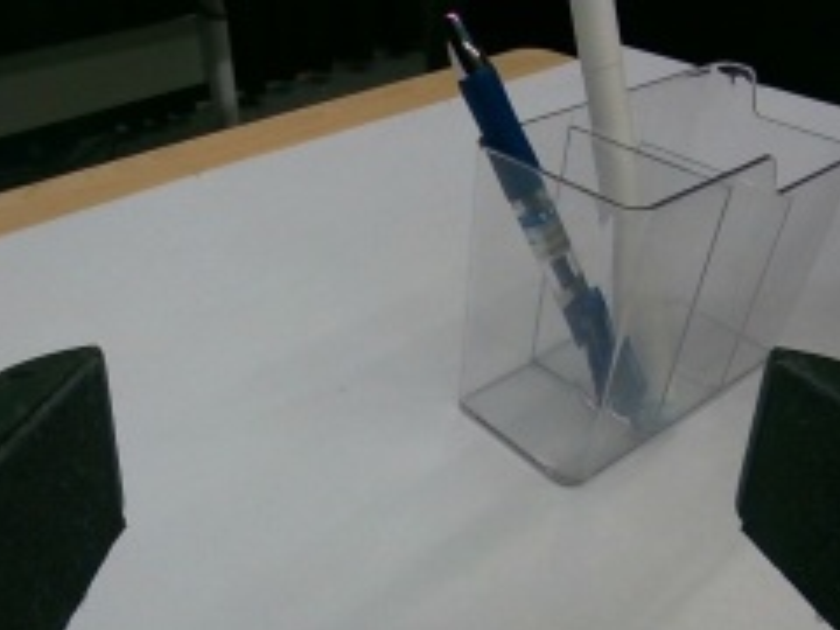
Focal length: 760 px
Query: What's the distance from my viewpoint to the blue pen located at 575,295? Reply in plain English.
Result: Roughly 8.6 in.
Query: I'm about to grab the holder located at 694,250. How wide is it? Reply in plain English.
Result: About 5.8 in, judging by the image.
